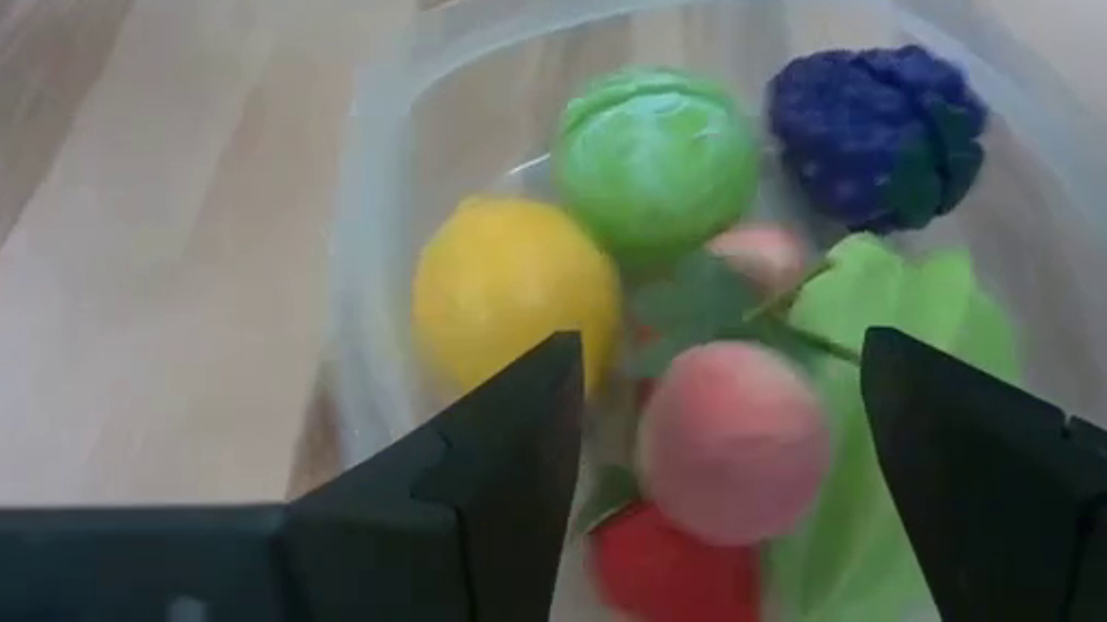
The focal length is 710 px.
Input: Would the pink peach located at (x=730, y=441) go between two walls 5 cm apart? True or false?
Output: True.
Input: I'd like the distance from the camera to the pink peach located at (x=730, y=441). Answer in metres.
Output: 0.119
